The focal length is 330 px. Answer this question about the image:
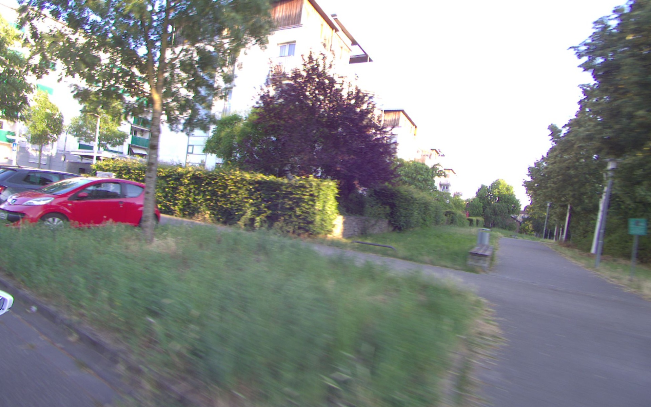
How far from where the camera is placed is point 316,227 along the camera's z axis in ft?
36.5

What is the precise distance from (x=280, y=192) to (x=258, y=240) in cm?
408

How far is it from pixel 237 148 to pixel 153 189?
10416 millimetres

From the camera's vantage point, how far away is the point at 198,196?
45.3 feet

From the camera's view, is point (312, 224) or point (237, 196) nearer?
point (312, 224)

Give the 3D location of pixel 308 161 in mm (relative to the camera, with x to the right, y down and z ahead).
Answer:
(-716, -1855, 12575)

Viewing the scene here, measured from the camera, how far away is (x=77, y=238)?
19.3ft

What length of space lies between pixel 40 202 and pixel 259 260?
16.9ft

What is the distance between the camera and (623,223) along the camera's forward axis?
62.6 ft

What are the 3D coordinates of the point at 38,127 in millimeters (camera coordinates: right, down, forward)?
(-28572, -8082, 33143)

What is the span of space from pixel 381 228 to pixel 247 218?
794 cm

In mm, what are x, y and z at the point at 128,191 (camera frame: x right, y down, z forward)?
(-5981, -603, 10097)

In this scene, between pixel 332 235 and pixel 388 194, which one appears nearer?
pixel 332 235

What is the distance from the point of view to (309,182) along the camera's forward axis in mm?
11368

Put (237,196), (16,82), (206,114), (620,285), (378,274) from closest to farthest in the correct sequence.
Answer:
1. (378,274)
2. (206,114)
3. (620,285)
4. (237,196)
5. (16,82)

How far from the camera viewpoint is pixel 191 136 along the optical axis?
799cm

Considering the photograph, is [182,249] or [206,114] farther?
[206,114]

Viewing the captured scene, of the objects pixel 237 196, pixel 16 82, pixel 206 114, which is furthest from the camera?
pixel 16 82

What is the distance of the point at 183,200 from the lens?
46.3ft

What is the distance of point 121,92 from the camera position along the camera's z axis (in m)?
7.73

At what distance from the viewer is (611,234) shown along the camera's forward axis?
21525mm

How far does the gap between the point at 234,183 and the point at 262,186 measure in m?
1.22

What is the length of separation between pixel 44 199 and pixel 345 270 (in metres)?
6.96
